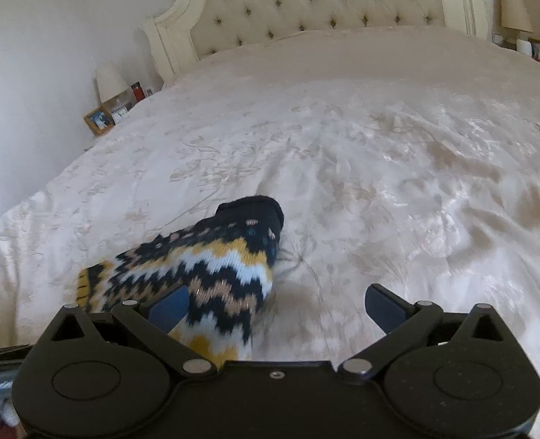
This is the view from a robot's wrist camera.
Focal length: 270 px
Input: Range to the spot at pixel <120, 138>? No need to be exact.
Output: Depth: 76 centimeters.
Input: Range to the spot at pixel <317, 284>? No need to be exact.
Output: Depth: 20 centimeters.
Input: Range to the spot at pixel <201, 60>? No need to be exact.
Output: Depth: 114 centimeters.
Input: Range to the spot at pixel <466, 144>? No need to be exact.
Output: Depth: 28 centimeters.
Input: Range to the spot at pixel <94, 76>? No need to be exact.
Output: Depth: 127 centimeters.
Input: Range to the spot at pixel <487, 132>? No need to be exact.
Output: Depth: 29 centimeters.
